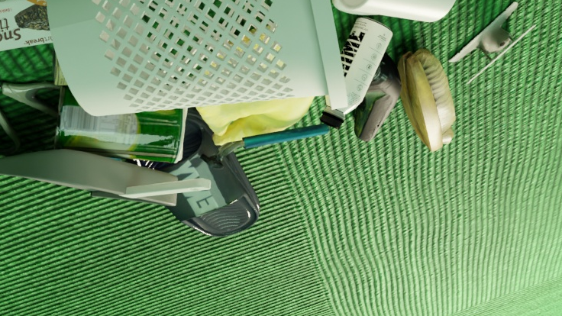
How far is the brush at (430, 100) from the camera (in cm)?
82.5
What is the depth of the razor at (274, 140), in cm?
74.7
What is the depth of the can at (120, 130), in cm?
67.8
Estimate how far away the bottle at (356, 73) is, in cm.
72.1
